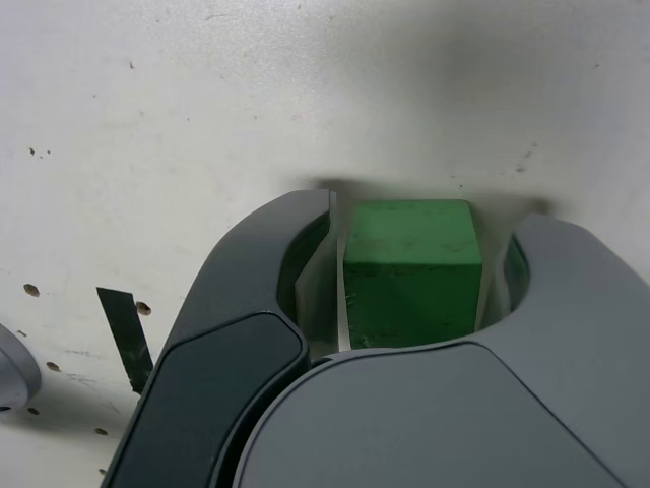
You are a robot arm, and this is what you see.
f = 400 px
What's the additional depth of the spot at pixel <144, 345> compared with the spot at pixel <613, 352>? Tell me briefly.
Something like 160 mm.
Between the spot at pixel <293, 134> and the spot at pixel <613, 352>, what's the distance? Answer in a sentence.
It's about 108 mm.
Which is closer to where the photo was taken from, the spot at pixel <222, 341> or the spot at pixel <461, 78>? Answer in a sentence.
The spot at pixel <222, 341> is closest.
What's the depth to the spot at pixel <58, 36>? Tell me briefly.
131 mm or so.
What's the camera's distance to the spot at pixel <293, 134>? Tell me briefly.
136 mm from the camera.
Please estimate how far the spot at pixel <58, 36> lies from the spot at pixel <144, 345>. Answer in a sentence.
The distance is about 154 mm.
